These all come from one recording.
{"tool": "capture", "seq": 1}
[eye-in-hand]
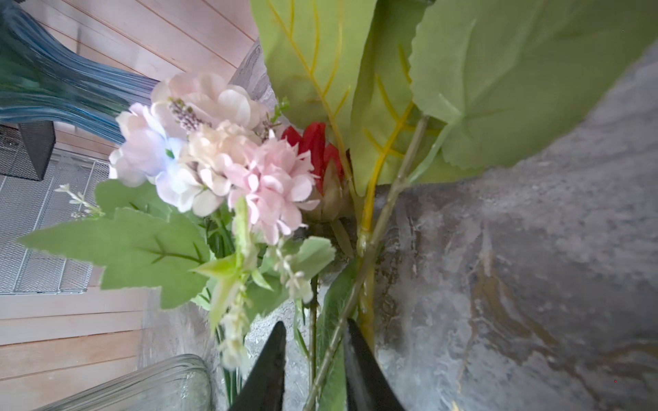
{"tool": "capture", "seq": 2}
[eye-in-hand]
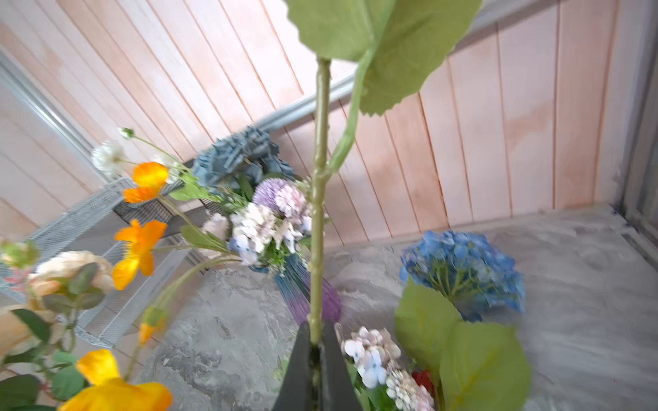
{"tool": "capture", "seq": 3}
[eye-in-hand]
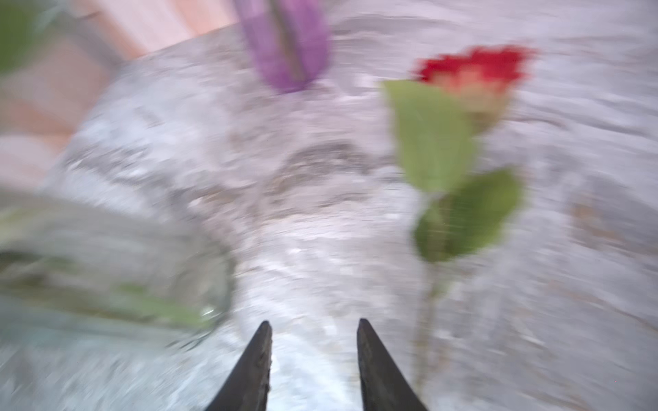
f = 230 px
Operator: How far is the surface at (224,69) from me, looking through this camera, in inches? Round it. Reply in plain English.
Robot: 16 in or so.
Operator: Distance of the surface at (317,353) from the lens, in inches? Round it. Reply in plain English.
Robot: About 7 in.
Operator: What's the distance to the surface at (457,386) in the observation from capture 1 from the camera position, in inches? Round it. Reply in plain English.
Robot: The surface at (457,386) in the observation from capture 1 sits about 4 in away.
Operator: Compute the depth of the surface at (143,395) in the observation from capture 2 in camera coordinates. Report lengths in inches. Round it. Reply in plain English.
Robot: About 6 in from the camera.
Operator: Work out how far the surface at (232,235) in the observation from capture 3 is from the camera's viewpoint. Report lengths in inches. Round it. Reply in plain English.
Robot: About 10 in.
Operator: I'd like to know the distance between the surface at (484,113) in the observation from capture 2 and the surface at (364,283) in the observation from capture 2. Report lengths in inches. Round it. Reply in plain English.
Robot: I get 16 in.
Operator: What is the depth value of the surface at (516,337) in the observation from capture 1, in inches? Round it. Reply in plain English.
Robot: 4 in, roughly.
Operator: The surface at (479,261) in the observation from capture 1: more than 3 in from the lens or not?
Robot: Yes.
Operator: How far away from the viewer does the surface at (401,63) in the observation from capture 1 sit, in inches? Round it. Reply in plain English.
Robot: Around 4 in.
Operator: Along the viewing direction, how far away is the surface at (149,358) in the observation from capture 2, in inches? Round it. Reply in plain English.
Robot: Approximately 29 in.
